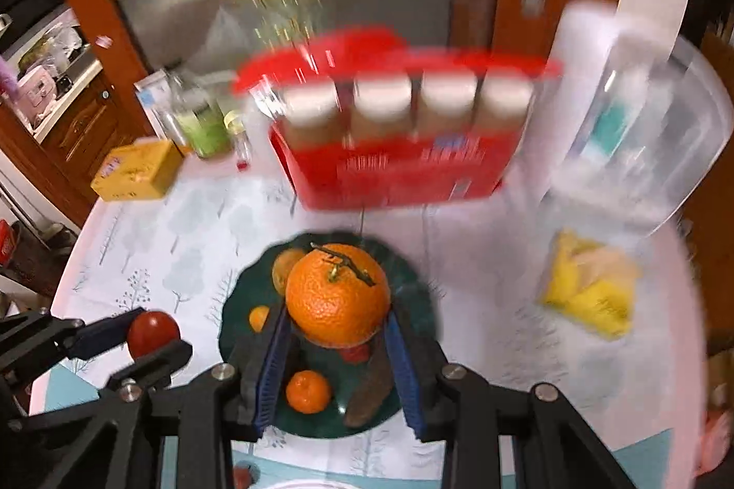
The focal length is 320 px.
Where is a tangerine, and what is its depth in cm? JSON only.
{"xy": [340, 310], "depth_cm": 11.0}
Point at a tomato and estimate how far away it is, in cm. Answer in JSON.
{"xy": [155, 329], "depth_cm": 14.6}
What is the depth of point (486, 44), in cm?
38.5
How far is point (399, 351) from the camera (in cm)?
9.8
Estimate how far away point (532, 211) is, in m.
0.39
